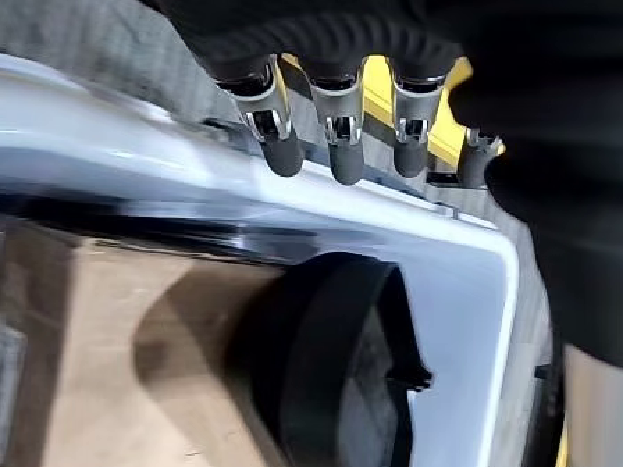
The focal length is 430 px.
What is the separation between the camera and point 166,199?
15.6 cm

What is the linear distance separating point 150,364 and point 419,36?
0.177 metres

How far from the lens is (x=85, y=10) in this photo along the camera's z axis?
1.745 ft

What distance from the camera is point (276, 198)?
0.164 meters

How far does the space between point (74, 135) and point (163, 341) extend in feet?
0.353

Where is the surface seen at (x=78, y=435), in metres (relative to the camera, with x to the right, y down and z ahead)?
(-0.092, 0.082, 0.184)

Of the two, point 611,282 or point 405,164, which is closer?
point 611,282

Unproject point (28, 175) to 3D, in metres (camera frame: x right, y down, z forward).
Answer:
(-0.075, -0.015, 0.131)

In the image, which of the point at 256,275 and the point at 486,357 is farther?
the point at 486,357

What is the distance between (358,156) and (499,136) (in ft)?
0.353

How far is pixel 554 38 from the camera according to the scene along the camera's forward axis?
48 mm

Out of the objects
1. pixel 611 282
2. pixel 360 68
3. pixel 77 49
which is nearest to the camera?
pixel 611 282

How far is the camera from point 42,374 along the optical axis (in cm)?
18.3

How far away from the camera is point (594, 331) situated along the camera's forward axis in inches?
2.26

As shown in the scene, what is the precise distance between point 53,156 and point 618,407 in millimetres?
135

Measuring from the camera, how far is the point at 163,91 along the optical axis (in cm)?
58.3

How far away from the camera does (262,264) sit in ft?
0.749

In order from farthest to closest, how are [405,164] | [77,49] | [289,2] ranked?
[77,49], [405,164], [289,2]

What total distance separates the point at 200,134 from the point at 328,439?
12.4 centimetres

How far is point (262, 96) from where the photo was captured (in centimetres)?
13.0

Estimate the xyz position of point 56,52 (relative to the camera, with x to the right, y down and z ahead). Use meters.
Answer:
(-0.264, -0.189, 0.518)

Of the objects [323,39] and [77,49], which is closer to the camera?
[323,39]

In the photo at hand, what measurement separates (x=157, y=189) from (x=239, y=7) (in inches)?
3.12
